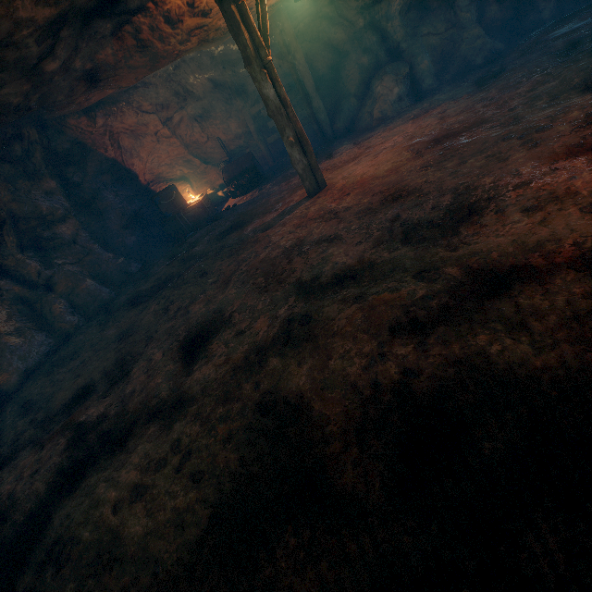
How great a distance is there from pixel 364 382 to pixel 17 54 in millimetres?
7032

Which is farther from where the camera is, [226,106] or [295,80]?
[226,106]

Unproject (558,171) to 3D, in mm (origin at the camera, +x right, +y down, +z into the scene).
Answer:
(3089, -1465, 3486)

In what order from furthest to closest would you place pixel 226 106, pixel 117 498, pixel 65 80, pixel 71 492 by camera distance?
pixel 226 106 > pixel 65 80 > pixel 71 492 > pixel 117 498

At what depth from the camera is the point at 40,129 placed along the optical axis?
30.8ft

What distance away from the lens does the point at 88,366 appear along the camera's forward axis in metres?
5.81

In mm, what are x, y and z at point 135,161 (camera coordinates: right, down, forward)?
(-7239, -6071, 13352)

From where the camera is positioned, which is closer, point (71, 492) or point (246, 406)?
point (246, 406)

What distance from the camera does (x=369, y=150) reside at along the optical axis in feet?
27.3

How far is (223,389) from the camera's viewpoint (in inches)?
136

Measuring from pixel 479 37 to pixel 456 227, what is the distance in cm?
1068

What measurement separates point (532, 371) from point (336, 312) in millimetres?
1874

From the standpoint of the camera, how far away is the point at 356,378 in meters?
2.62

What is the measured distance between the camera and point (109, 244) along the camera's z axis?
1190 centimetres

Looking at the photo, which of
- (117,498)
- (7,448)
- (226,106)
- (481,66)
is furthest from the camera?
(226,106)

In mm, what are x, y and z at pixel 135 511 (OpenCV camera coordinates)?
(-1458, 1954, 2689)

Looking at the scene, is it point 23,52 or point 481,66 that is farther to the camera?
point 481,66

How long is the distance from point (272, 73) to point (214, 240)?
4517 millimetres

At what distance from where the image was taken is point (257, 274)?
5410 mm

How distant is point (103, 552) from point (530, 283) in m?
4.36

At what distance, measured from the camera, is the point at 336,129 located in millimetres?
11852

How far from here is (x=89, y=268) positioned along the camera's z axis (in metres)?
10.2

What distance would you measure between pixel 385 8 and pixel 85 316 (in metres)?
13.9
